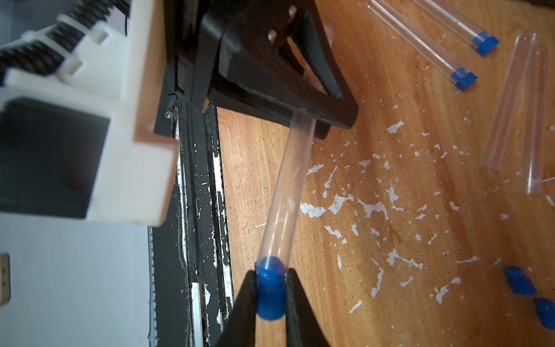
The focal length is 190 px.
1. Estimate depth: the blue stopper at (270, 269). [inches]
It's 3.4 inches away.
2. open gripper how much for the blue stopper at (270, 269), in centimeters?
Just about 1.2 centimeters.
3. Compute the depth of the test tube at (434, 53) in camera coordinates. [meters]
It's about 0.233 meters away.
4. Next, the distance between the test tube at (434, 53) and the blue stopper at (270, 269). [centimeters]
My estimate is 29.9 centimeters.
